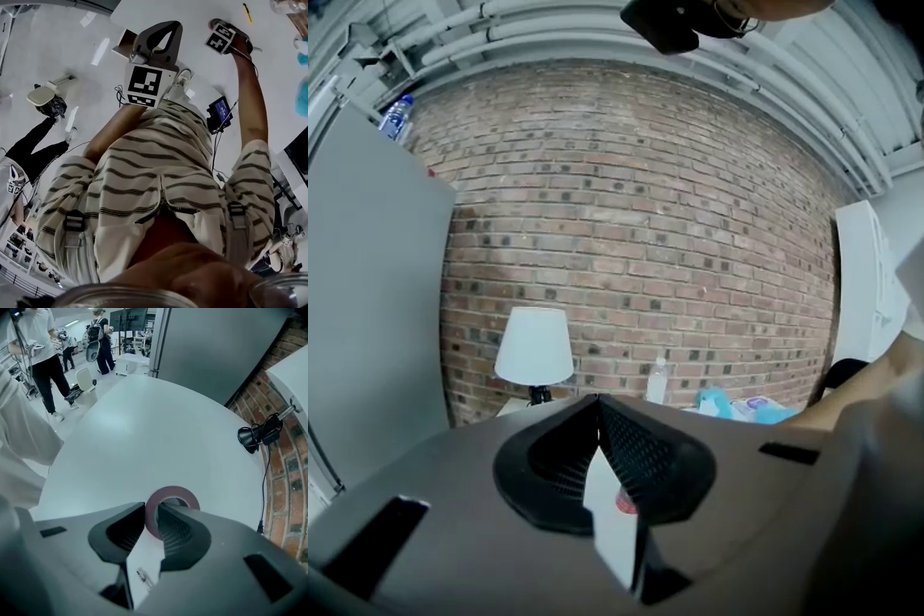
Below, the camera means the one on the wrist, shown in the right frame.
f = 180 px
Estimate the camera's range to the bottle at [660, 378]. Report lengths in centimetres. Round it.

about 60 centimetres

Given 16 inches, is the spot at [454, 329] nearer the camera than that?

nope

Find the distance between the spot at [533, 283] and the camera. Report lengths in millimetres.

about 572 millimetres

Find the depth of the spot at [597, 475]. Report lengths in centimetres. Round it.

about 34 centimetres

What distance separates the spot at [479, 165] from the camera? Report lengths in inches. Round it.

about 20 inches

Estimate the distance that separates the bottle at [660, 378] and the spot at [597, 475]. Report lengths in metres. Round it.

about 0.36 metres

